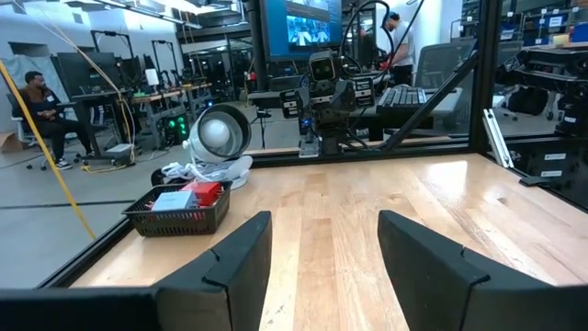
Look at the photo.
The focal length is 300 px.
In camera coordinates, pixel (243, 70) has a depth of 5.24 m.
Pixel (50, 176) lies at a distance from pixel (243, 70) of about 3.27 m.
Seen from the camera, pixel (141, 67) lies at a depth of 4.58 m.
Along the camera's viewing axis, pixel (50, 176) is 3.99 m out.
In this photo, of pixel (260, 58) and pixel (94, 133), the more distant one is pixel (94, 133).
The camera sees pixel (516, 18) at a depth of 4.24 m.
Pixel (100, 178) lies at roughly 3.68 m from the camera.
